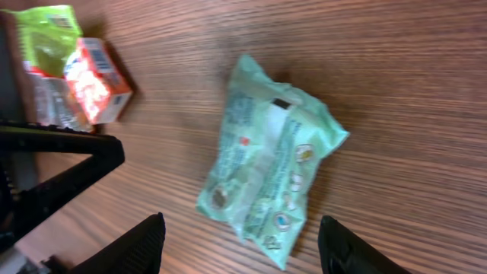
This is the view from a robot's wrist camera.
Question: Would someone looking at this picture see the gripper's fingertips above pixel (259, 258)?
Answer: yes

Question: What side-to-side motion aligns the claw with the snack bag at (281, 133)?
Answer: right by 0.9 inches

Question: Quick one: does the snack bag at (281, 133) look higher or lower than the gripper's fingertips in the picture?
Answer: higher

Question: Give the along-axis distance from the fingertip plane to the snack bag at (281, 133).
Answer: 2.0 inches

